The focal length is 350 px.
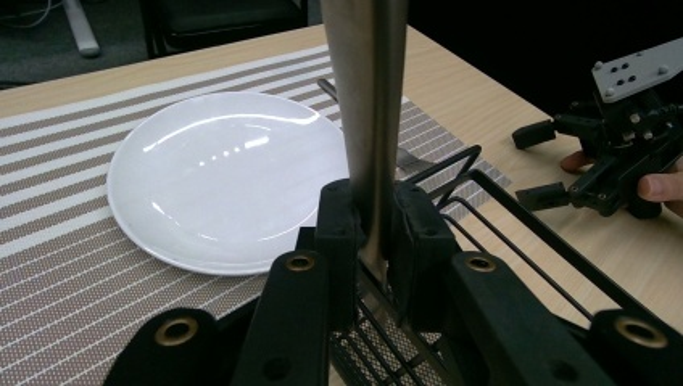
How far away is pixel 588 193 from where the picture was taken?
0.289m

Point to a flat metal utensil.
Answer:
[366, 97]

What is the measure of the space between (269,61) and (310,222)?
0.818 ft

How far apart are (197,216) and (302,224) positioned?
0.264ft

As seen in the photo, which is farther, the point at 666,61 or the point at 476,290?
the point at 666,61

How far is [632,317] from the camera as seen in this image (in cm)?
5.9

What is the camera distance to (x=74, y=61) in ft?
4.520

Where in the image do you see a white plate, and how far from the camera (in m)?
(224, 169), 0.302 m

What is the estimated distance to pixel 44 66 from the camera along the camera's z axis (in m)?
1.331

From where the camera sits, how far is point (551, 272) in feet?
0.960

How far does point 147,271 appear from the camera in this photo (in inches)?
9.43

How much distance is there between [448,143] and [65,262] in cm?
35.3

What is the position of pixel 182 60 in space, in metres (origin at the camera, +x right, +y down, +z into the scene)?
(-0.186, -0.156, 0.407)

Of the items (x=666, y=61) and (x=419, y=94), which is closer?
(x=666, y=61)

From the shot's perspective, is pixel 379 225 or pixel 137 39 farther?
pixel 137 39

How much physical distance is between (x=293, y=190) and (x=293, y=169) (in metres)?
0.024

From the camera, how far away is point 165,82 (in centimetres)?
37.4

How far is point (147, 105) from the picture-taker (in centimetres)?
34.7

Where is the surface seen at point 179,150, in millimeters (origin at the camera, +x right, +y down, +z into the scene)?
(-143, -38, 307)
